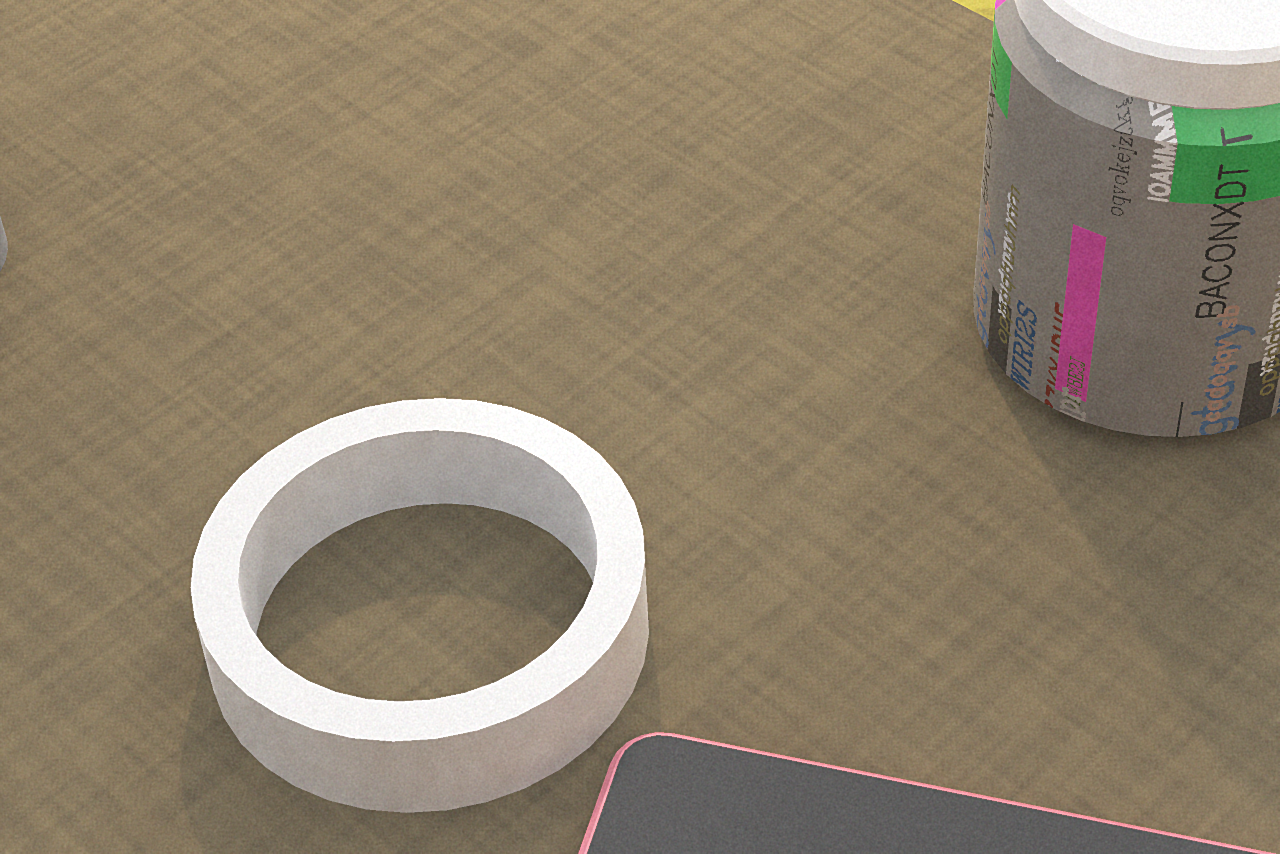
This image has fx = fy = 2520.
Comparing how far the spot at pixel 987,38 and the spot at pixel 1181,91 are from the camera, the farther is the spot at pixel 987,38.
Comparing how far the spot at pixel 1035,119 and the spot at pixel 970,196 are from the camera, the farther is the spot at pixel 970,196.
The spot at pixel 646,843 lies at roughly 49.8 centimeters from the camera.
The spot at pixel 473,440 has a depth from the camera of 55.8 centimeters.
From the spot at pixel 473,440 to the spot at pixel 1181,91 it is 17.0 centimeters.
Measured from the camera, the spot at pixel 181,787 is 52.2 centimeters away.
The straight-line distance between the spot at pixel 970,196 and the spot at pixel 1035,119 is 11.0 centimeters.
